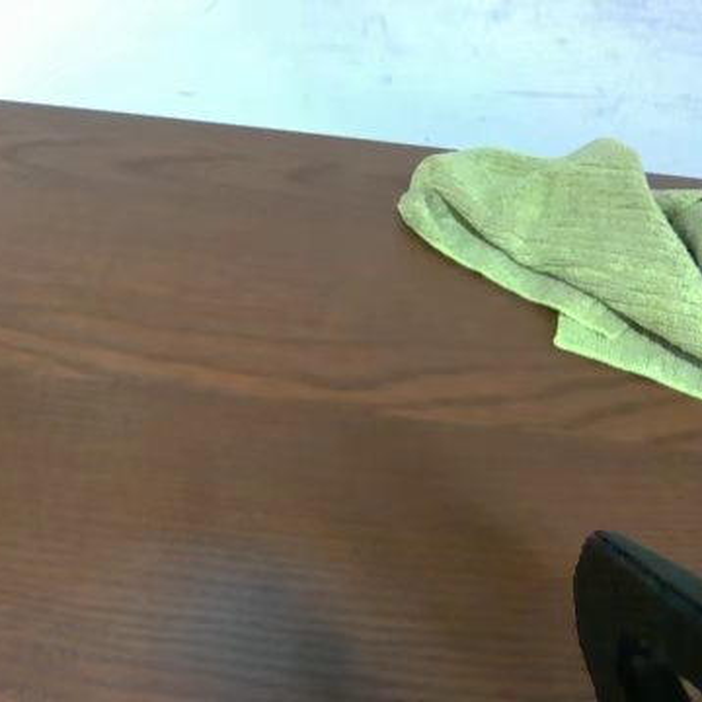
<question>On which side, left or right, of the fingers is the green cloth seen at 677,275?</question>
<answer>The answer is right.</answer>
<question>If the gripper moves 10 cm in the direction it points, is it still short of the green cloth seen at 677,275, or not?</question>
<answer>yes</answer>
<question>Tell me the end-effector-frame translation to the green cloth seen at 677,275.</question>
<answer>Move 23.2 cm to the right, 3.8 cm down and 26.7 cm forward.</answer>
